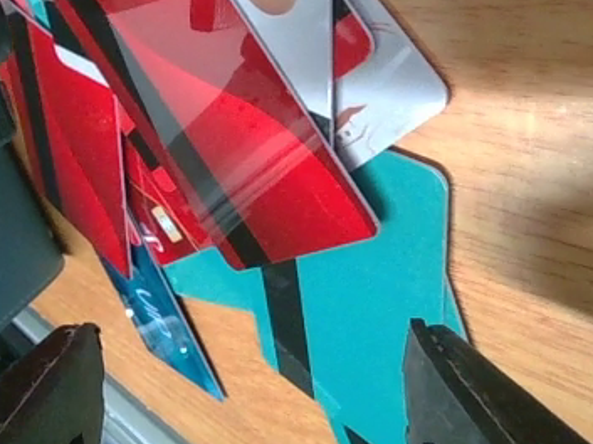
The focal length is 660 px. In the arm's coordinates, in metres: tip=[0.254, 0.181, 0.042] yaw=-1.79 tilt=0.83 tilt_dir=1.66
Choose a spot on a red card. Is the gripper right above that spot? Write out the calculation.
Red card: at (204, 91)
Where the gripper would land: (391, 240)
Offset right in the image ~ -0.044 m
Offset up in the image ~ 0.011 m
Image right, in the arm's axes = (cos(yaw), sin(yaw)) = (cos(-1.79), sin(-1.79)) = (-0.217, -0.976)
Image up, in the arm's axes = (-sin(yaw), cos(yaw)) = (0.976, -0.217)
Move = offset right * image right + offset up * image up = -0.044 * (-0.217, -0.976) + 0.011 * (0.976, -0.217) = (0.020, 0.041) m
New position = tip + move = (0.254, 0.181) + (0.020, 0.041) = (0.274, 0.222) m
Length of the move = sqrt(0.020**2 + 0.041**2) = 0.046 m
Lined up (within 0.02 m)? 0.046 >= 0.02, so no
